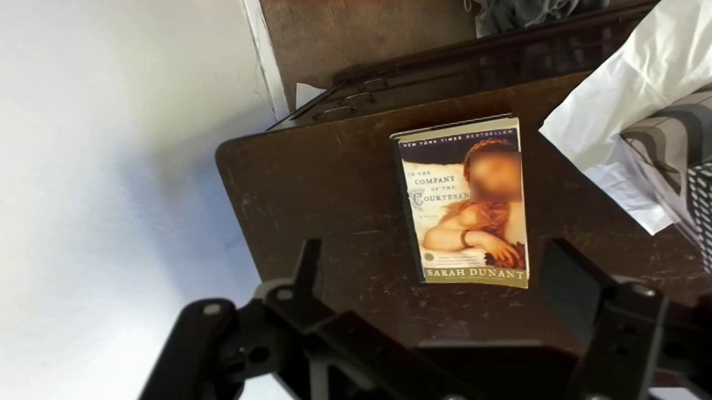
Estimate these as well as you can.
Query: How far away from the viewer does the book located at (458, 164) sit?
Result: 47.8cm
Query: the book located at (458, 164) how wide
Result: 15.0cm
